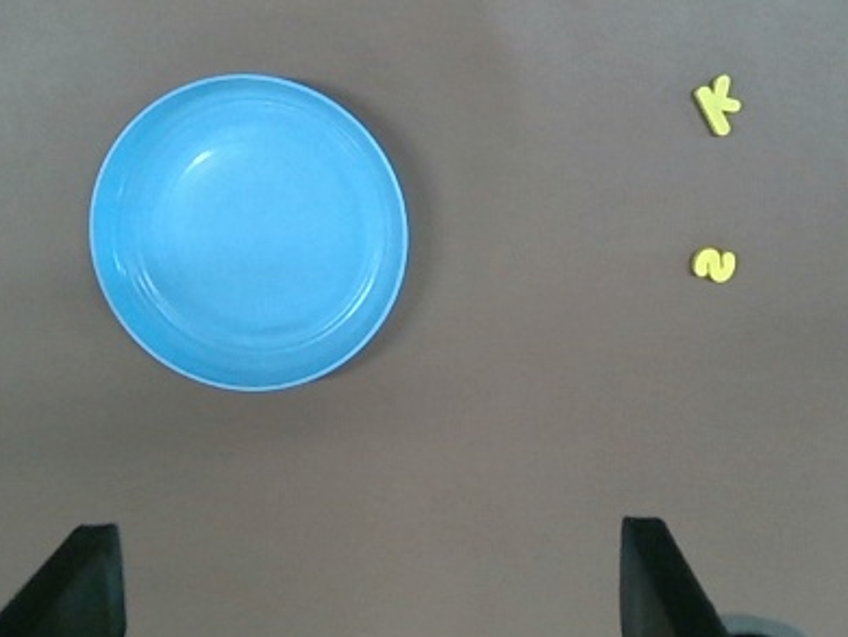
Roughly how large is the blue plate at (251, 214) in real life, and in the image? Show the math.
Physical size ≈ 19.6 cm
Opposite edges: (90, 232), (407, 232)
Size in the image = 407 - 90 = 317 px
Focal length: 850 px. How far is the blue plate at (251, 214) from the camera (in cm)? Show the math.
Depth = focal length · physical size / size in the image = 850 · 19.6 / 317 = 52.6 cm
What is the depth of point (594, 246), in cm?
53.9
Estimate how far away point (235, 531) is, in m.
0.572
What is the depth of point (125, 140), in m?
0.512
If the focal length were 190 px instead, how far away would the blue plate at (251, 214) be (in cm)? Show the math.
Depth = focal length · physical size / size in the image = 190 · 19.6 / 317 = 11.7 cm
